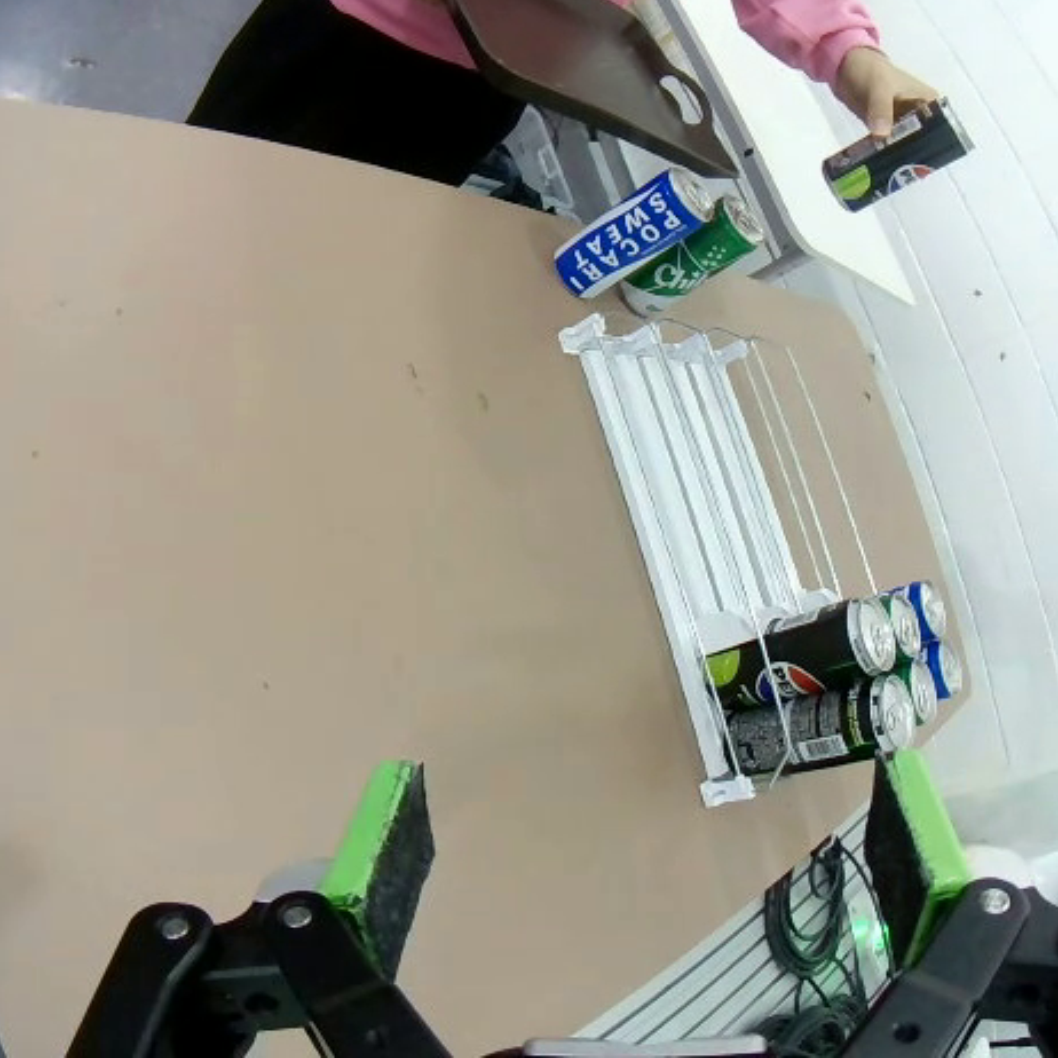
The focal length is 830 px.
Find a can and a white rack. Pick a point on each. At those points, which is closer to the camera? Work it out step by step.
Can: at (672, 204), depth ≈ 58.8 cm
White rack: at (688, 395), depth ≈ 72.9 cm
Compare the depths: 58.8 < 72.9
Answer: can
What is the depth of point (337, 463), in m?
0.459
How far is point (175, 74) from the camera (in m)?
1.539
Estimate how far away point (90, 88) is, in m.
1.377
